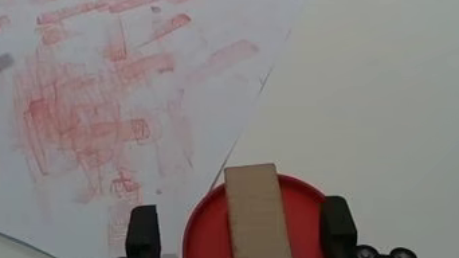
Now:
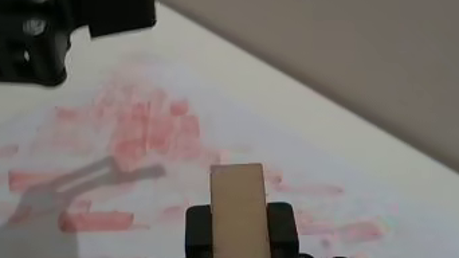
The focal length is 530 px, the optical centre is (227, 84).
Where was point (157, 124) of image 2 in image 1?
out of view
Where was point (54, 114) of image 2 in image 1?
out of view
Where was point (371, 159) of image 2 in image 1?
out of view
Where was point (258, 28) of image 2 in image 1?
out of view
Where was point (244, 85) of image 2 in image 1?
out of view
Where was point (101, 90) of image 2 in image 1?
out of view
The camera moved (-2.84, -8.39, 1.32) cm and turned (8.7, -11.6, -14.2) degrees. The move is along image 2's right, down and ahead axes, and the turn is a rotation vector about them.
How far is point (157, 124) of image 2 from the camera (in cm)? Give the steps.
Match in image 1: out of view, so can't triangulate
Depth by eye ≈ 35.0 cm
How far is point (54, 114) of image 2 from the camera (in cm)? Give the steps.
Match in image 1: out of view, so can't triangulate
Depth by eye ≈ 35.8 cm
